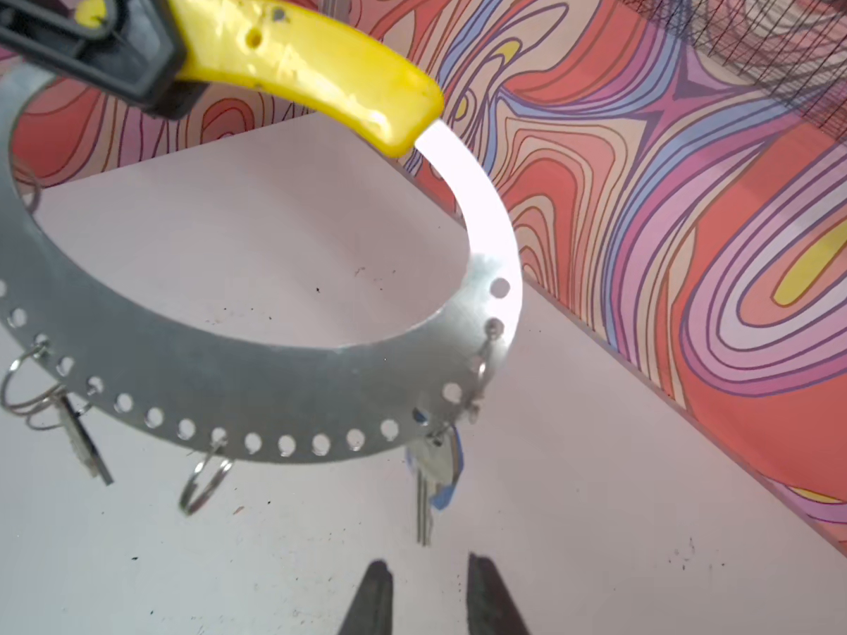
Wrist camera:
- left-right and up-down from the tool axis to the yellow segment at pixel (265, 45): Left by 0.03 m, up by 0.09 m.
- forward distance from the fingertips along the tool axis to the yellow segment at pixel (265, 45): 0.05 m.
